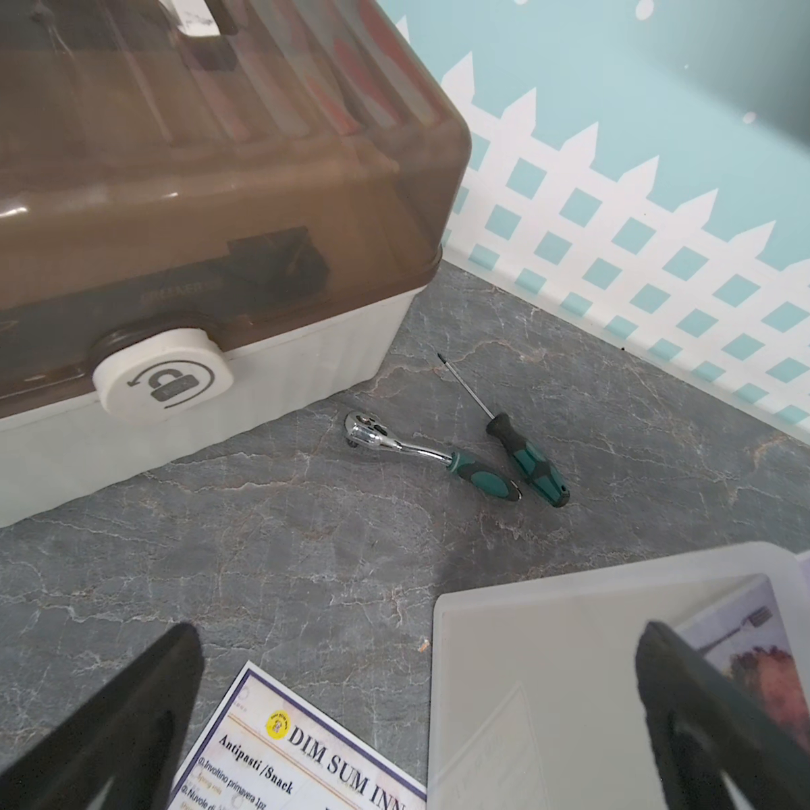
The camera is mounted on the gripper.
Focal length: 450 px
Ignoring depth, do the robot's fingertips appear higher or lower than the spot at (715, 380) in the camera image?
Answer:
lower
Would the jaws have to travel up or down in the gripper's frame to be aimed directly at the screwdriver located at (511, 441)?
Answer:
down
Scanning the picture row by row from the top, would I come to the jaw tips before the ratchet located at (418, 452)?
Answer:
no
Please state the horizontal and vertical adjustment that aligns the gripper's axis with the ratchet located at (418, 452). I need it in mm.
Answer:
right 4 mm; down 115 mm
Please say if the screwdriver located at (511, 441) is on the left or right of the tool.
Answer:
right
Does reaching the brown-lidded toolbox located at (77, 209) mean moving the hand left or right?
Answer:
left
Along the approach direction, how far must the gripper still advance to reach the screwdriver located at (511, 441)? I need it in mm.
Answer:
about 262 mm
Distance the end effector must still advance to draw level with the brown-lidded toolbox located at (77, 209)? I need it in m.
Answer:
about 0.083 m
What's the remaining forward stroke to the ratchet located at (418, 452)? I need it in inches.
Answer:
about 9.5 in
